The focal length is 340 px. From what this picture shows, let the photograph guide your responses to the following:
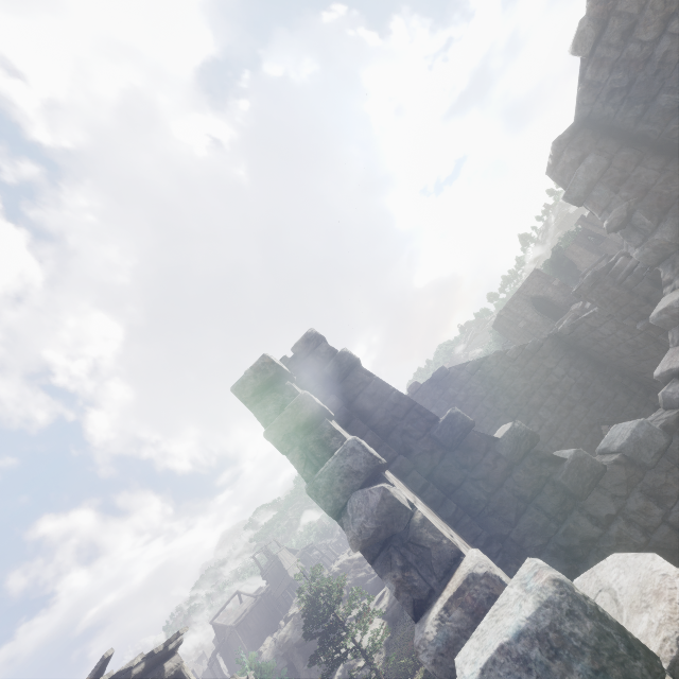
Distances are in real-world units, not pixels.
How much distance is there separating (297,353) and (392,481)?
13.5 feet

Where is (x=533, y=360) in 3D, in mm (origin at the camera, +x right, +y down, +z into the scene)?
(8581, 917, 15047)

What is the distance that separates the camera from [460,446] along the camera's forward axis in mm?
5992

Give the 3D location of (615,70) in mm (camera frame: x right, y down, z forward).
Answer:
(5489, -5341, 6742)

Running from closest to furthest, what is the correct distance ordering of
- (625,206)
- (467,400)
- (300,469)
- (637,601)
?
1. (637,601)
2. (300,469)
3. (625,206)
4. (467,400)

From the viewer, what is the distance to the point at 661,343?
1128cm

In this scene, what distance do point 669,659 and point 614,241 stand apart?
83.2m

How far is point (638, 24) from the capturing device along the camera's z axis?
6.06m

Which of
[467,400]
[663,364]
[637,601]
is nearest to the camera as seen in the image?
[637,601]

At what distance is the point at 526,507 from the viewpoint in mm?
5453

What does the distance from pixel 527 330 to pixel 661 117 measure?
90.9 ft

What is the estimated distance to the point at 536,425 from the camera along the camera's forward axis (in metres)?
14.1

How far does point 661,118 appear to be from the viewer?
682 cm

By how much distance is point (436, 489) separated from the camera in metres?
5.59

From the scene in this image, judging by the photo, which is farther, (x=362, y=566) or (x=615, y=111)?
(x=362, y=566)

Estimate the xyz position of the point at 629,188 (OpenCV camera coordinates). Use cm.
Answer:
(603, -314, 706)

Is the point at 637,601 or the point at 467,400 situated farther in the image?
the point at 467,400

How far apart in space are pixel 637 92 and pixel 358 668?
89.2 feet

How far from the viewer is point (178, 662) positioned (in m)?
11.0

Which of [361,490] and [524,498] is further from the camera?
[524,498]

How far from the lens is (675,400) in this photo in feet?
18.4

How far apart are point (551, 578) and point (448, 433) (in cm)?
533

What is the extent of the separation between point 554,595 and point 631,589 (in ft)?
2.55
